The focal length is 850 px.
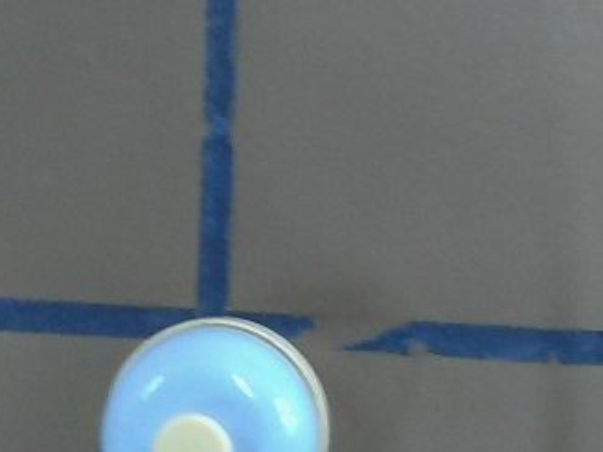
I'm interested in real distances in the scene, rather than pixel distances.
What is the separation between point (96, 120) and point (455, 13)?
0.115 m

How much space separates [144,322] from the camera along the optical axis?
0.844 feet

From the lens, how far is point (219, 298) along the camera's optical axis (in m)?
0.256

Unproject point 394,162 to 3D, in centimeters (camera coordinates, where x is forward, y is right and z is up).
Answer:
(25.6, 2.8, 1.9)

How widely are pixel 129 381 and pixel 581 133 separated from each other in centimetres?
14.8

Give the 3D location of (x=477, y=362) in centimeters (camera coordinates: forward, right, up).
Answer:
(24.9, 5.1, -4.0)

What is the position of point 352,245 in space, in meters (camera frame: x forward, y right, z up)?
(0.255, 0.015, -0.006)

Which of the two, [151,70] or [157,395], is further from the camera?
[151,70]

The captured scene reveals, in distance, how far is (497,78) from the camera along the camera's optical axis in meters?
0.255

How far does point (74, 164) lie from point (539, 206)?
0.465ft

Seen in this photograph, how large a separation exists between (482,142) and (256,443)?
11.1 cm

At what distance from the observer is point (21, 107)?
0.874 feet

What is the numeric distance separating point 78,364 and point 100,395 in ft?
0.038

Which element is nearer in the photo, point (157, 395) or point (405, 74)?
point (157, 395)

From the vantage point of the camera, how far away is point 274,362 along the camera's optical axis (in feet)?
0.731

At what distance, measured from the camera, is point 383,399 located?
9.85 inches

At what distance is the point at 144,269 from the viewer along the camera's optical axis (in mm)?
259

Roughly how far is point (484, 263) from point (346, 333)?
0.149 ft

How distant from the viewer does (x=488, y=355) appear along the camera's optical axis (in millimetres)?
249

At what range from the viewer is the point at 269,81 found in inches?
10.26

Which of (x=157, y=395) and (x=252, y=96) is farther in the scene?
(x=252, y=96)
